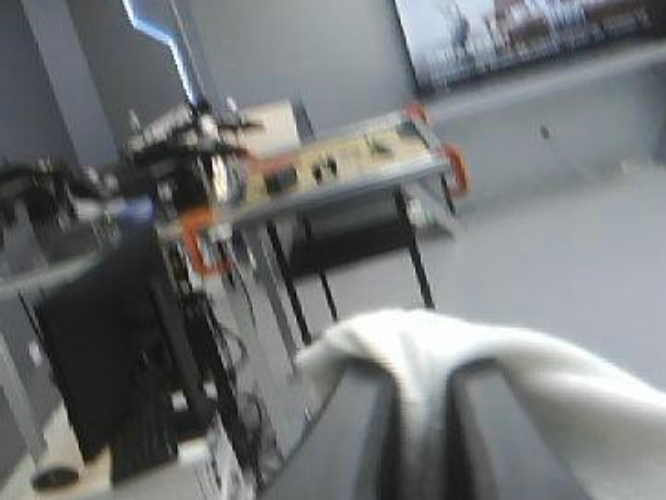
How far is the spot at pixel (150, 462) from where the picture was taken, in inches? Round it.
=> 85 in.
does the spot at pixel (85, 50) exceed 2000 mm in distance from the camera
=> Yes.
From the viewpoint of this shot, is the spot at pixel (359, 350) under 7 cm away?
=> No.
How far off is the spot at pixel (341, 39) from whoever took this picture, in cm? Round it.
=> 574 cm.
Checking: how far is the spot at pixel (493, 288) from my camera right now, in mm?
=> 4407 mm.
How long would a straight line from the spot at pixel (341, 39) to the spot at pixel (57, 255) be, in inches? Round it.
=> 131 in.
